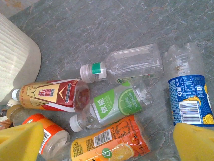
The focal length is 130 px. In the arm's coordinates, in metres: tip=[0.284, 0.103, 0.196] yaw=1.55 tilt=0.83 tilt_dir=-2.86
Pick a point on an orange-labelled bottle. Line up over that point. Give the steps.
Orange-labelled bottle: pixel (110, 143)
Where the gripper would land: (132, 125)
Gap right in the picture ≈ -0.035 m
Gap up in the picture ≈ -0.028 m
Picture right, in the arm's axes = (cos(yaw), sin(yaw)) = (cos(1.55), sin(1.55)) = (0.021, 1.000)
Picture up, in the arm's axes = (-sin(yaw), cos(yaw)) = (-1.000, 0.021)
Move = gap right × picture right + gap up × picture up = -0.035 × (0.021, 1.000) + (-0.028) × (-1.000, 0.021) = (0.027, -0.036) m
Target = tip + move = (0.284, 0.103) + (0.027, -0.036) = (0.311, 0.067) m
Distance to move = √(0.027² + (-0.036)²) = 0.045 m
Already lined up (within 0.02 m)? 0.045 ≥ 0.02, so no
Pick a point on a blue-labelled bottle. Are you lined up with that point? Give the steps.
Blue-labelled bottle: pixel (188, 100)
Where the gripper would land: (132, 125)
Gap right in the picture ≈ 0.085 m
Gap up in the picture ≈ 0.035 m
Picture right, in the arm's axes = (cos(yaw), sin(yaw)) = (cos(1.55), sin(1.55)) = (0.021, 1.000)
Picture up, in the arm's axes = (-sin(yaw), cos(yaw)) = (-1.000, 0.021)
Move = gap right × picture right + gap up × picture up = 0.085 × (0.021, 1.000) + 0.035 × (-1.000, 0.021) = (-0.033, 0.086) m
Target = tip + move = (0.284, 0.103) + (-0.033, 0.086) = (0.251, 0.189) m
Distance to move = √((-0.033)² + 0.086²) = 0.092 m
Lined up (within 0.02 m)? 0.092 ≥ 0.02, so no
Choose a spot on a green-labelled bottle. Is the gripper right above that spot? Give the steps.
Green-labelled bottle: pixel (113, 107)
Where the gripper would land: (132, 125)
Gap right in the picture ≈ -0.031 m
Gap up in the picture ≈ 0.030 m
Picture right, in the arm's axes = (cos(yaw), sin(yaw)) = (cos(1.55), sin(1.55)) = (0.021, 1.000)
Picture up, in the arm's axes = (-sin(yaw), cos(yaw)) = (-1.000, 0.021)
Move = gap right × picture right + gap up × picture up = -0.031 × (0.021, 1.000) + 0.030 × (-1.000, 0.021) = (-0.031, -0.030) m
Target = tip + move = (0.284, 0.103) + (-0.031, -0.030) = (0.253, 0.073) m
Distance to move = √((-0.031)² + (-0.030)²) = 0.043 m
Lined up (within 0.02 m)? 0.043 ≥ 0.02, so no
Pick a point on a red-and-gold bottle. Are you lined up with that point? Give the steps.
Red-and-gold bottle: pixel (50, 95)
Where the gripper would land: (132, 125)
Gap right in the picture ≈ -0.156 m
Gap up in the picture ≈ 0.055 m
Picture right, in the arm's axes = (cos(yaw), sin(yaw)) = (cos(1.55), sin(1.55)) = (0.021, 1.000)
Picture up, in the arm's axes = (-sin(yaw), cos(yaw)) = (-1.000, 0.021)
Move = gap right × picture right + gap up × picture up = -0.156 × (0.021, 1.000) + 0.055 × (-1.000, 0.021) = (-0.058, -0.155) m
Target = tip + move = (0.284, 0.103) + (-0.058, -0.155) = (0.226, -0.052) m
Distance to move = √((-0.058)² + (-0.155)²) = 0.165 m
Lined up (within 0.02 m)? 0.165 ≥ 0.02, so no
